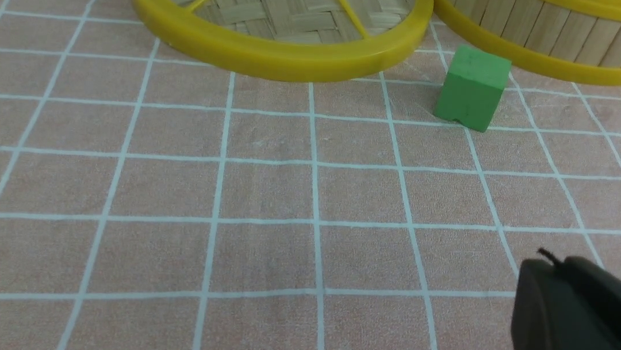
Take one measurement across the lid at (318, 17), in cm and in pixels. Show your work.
Real size ≈ 20.6 cm
Opposite edges: (139, 17), (430, 17)
Size in pixels = 430 - 139 = 291 px
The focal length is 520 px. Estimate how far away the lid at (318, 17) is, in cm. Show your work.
Depth = focal length * real size / size in pixels = 520 * 20.6 / 291 = 36.8 cm
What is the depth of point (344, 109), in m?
0.32
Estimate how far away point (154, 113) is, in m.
0.29
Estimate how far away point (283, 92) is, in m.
0.32
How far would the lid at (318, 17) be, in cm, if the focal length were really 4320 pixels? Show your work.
Depth = focal length * real size / size in pixels = 4320 * 20.6 / 291 = 305.8 cm
